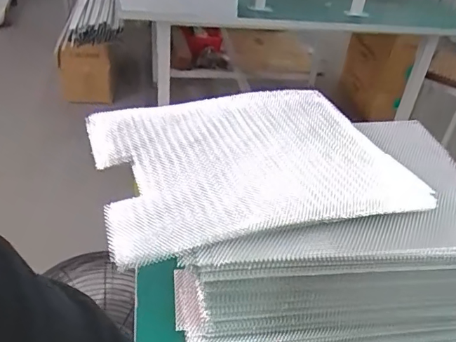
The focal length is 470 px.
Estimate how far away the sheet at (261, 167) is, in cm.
53.7
